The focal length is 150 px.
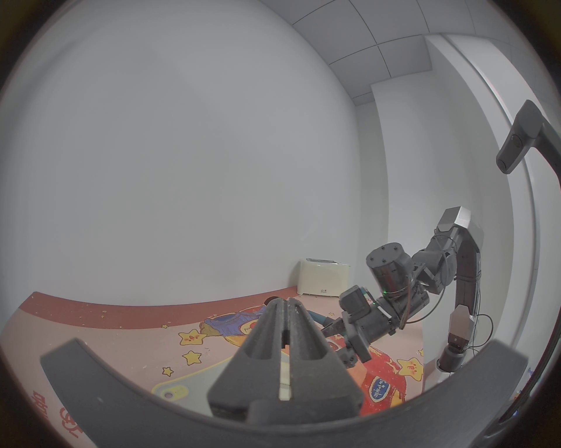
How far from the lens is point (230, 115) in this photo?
0.495 meters

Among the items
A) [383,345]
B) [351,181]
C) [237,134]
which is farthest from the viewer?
[351,181]

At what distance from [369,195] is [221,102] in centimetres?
152.4

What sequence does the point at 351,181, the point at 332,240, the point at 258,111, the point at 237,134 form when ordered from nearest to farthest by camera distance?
the point at 237,134 < the point at 258,111 < the point at 332,240 < the point at 351,181

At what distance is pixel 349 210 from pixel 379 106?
130.1 cm

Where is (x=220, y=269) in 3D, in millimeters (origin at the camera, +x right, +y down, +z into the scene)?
(-213, 157, 490)

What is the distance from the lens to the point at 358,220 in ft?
4.710

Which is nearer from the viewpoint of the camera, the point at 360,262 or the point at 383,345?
the point at 383,345

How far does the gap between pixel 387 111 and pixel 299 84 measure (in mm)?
1112

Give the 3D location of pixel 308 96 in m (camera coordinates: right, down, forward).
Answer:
(0.185, -0.901, 0.867)

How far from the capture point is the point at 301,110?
31.57 inches

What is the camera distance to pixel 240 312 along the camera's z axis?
16.84 inches

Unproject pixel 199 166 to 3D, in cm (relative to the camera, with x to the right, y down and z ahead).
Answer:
(-26.6, -18.4, 43.3)

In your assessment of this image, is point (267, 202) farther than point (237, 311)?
Yes

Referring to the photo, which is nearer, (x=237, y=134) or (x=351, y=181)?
(x=237, y=134)

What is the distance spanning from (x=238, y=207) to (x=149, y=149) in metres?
0.346

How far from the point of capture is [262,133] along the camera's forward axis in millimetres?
606

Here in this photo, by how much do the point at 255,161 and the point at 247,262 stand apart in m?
0.404

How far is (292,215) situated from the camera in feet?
2.446

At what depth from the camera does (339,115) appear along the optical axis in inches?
47.82

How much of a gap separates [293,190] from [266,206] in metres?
0.194

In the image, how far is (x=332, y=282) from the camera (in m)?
0.643

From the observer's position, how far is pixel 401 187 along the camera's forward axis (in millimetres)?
1086
